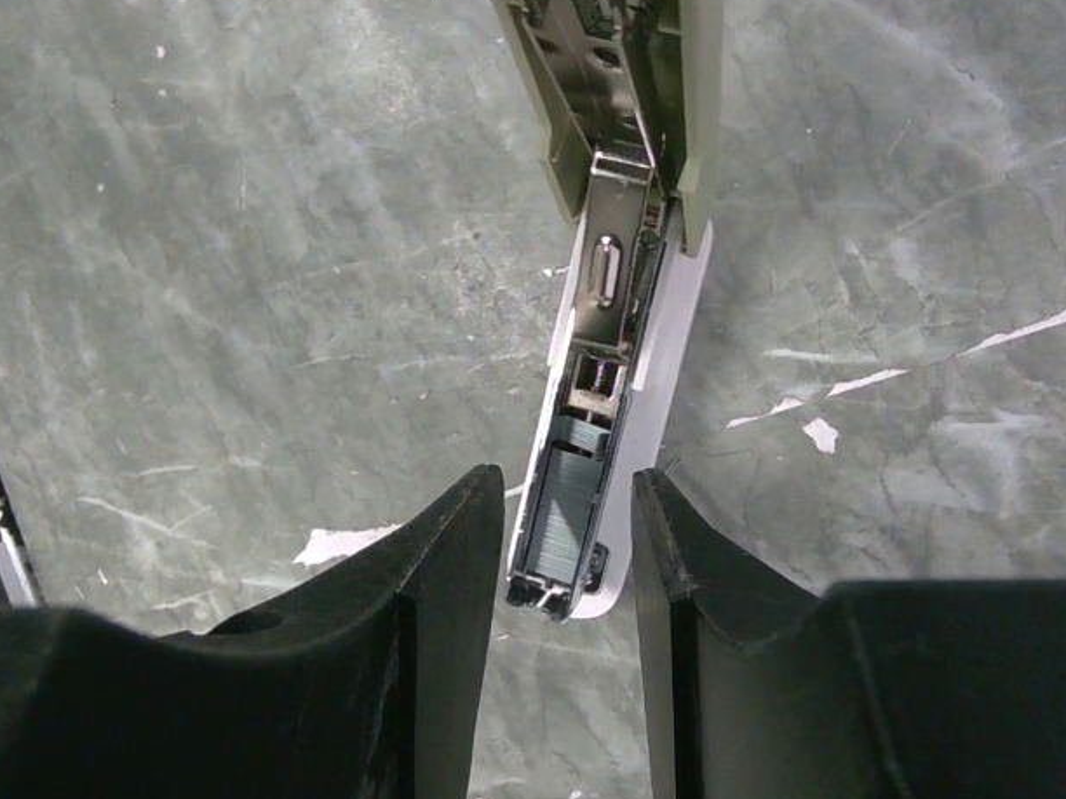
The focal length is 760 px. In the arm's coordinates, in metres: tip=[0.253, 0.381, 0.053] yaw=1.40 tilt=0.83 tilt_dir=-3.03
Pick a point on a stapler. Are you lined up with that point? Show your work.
Stapler: pixel (650, 51)
Spot straight below the gripper: (592, 467)
Offset right in the picture ≈ 0.022 m
Offset up in the picture ≈ 0.071 m
Picture right, in the arm's axes = (cos(yaw), sin(yaw)) = (cos(1.40), sin(1.40)) = (0.170, 0.985)
Picture up, in the arm's axes = (-sin(yaw), cos(yaw)) = (-0.985, 0.170)
Move = offset right * picture right + offset up * picture up = 0.022 * (0.170, 0.985) + 0.071 * (-0.985, 0.170) = (-0.066, 0.034) m
New position = tip + move = (0.253, 0.381) + (-0.066, 0.034) = (0.187, 0.415) m
Distance to move = sqrt((-0.066)^2 + 0.034^2) = 0.074 m
Lined up (within 0.02 m)? 0.074 >= 0.02, so no
